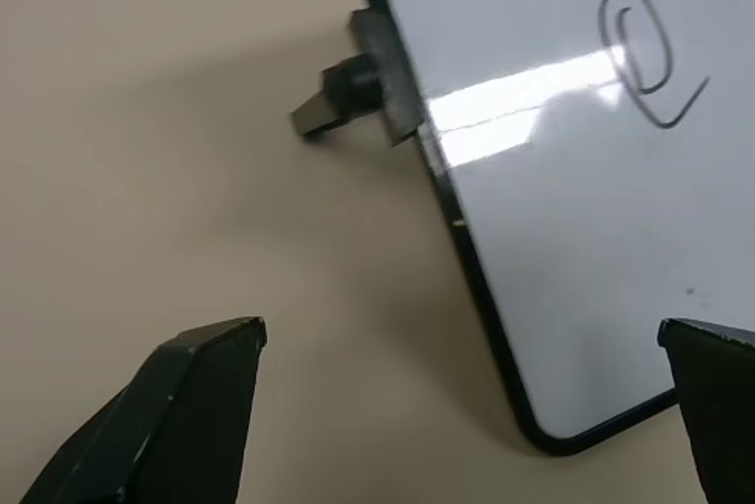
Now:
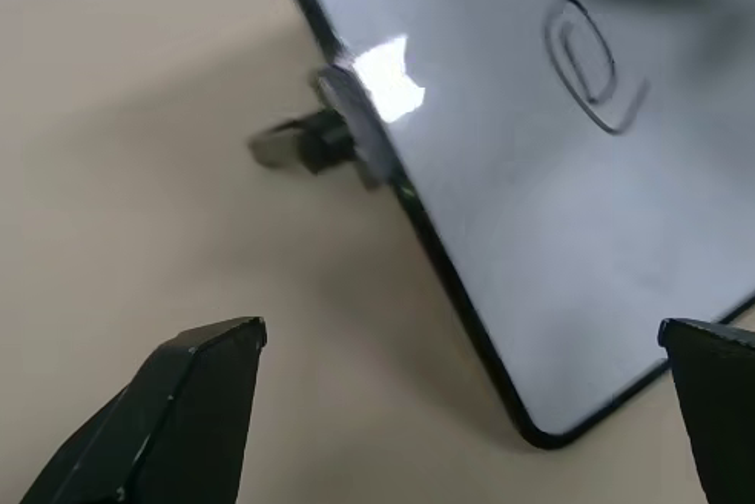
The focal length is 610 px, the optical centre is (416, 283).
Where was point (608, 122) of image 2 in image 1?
[659, 115]
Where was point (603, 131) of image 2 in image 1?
[653, 125]
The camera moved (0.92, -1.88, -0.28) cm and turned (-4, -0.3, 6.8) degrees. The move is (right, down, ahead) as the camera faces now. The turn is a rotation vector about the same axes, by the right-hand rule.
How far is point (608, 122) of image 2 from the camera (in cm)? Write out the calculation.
Same point in image 1: (659, 115)
Lens distortion: small
Without the rotation = (659, 115) rotated by (4, 0.3, -6.8) degrees = (644, 39)
Shift in y = 39 - 122 = -83 px
Pixels from centre = 39 - 283 = -244 px
Depth = (focal length * move down - pixels from centre * move ahead) / shift = (610 * (-1.88) - (-244) * (-0.28)) / (-83) = (-1146.8 - 68.32) / (-83) = -1215.12 / (-83) = 14.6 cm
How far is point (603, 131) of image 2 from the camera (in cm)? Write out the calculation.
Same point in image 1: (653, 125)
Lens distortion: small
Without the rotation = (653, 125) rotated by (4, 0.3, -6.8) degrees = (639, 50)
Shift in y = 50 - 131 = -81 px
Pixels from centre = 50 - 283 = -233 px
Depth = (focal length * move down - pixels from centre * move ahead) / shift = (610 * (-1.88) - (-233) * (-0.28)) / (-81) = (-1146.8 - 65.24) / (-81) = -1212.04 / (-81) = 15.0 cm
